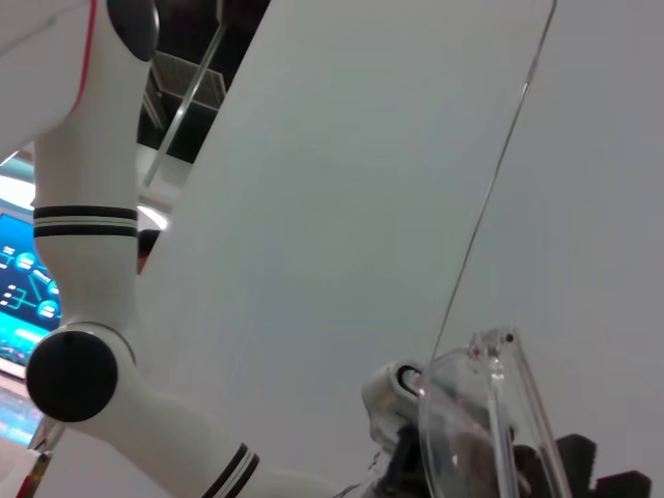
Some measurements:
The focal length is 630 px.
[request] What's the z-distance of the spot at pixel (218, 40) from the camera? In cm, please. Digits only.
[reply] 411.8
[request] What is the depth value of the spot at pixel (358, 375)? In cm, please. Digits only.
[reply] 79.5
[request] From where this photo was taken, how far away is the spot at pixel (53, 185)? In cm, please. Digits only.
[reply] 45.7
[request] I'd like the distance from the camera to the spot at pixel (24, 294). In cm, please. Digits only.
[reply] 497.2
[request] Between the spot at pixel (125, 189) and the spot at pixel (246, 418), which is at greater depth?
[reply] spot at pixel (246, 418)
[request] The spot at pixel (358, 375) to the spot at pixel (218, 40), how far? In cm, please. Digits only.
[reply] 374.7
